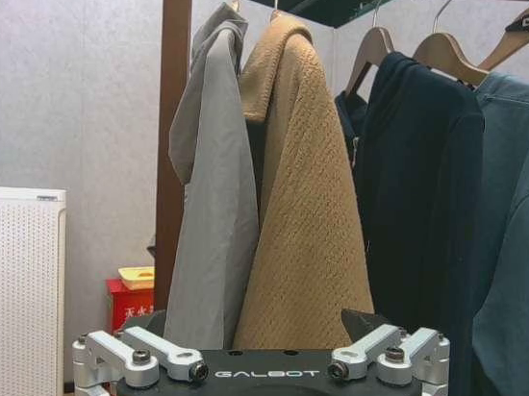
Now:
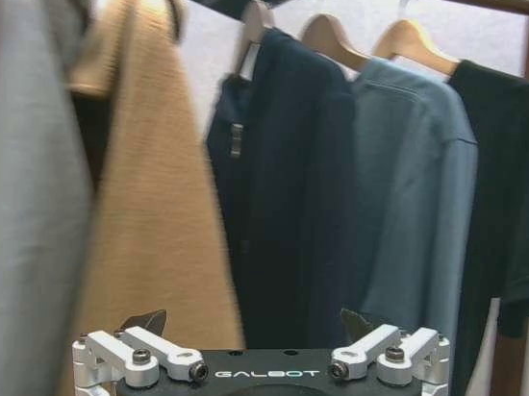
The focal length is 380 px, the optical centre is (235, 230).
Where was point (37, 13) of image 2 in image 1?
[230, 57]
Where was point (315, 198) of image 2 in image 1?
[453, 207]
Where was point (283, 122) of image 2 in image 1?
[408, 137]
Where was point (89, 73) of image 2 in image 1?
[248, 103]
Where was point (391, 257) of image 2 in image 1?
[521, 259]
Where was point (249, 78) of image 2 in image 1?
[366, 96]
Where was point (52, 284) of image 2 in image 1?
[244, 285]
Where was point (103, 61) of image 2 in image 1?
[262, 90]
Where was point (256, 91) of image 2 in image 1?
[377, 109]
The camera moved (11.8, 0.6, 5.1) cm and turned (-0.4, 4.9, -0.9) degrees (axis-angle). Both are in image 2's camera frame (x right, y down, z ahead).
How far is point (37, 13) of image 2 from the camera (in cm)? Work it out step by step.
Match in image 1: (230, 57)
Lens distortion: small
Corrected for the turn = (230, 57) rotated by (0.4, -4.9, 0.9) degrees = (200, 53)
Shift in x = 200 - 37 = 163 px
Pixels from centre = 200 - 235 = -35 px
Depth = (focal length × move right - pixels from centre × move ahead) / shift = (380 × 11.8 - (-35) × 5.1) / 163 = (4484 - (-178.5)) / 163 = 4662.5 / 163 = 28.6 cm
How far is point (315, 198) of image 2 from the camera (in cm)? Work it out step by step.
Match in image 1: (453, 207)
Lens distortion: small
Corrected for the turn = (453, 207) rotated by (0.4, -4.9, 0.9) degrees = (412, 208)
Shift in x = 412 - 315 = 97 px
Pixels from centre = 412 - 235 = 177 px
Depth = (focal length × move right - pixels from centre × move ahead) / shift = (380 × 11.8 - 177 × 5.1) / 97 = (4484 - 902.7) / 97 = 3581.3 / 97 = 36.9 cm
